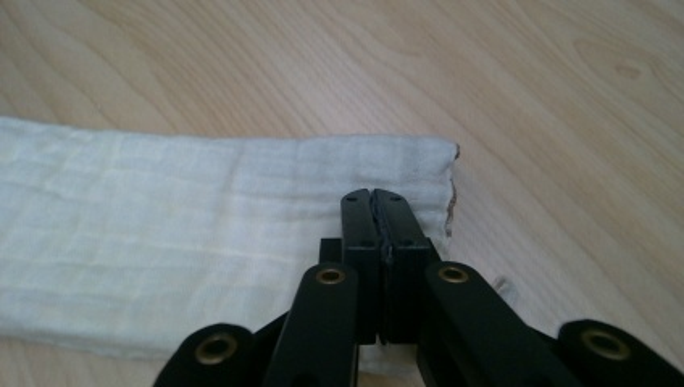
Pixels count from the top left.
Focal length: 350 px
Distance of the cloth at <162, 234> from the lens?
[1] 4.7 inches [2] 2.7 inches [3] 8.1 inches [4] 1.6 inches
[1]

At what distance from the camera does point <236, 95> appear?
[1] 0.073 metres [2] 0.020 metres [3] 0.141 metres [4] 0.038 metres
[3]

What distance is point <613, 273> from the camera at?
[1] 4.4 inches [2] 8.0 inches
[1]

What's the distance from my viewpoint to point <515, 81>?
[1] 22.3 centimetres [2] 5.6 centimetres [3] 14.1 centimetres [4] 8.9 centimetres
[3]

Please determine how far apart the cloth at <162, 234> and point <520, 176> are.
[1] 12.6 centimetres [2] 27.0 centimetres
[1]

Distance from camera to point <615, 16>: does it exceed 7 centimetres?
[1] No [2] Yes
[2]

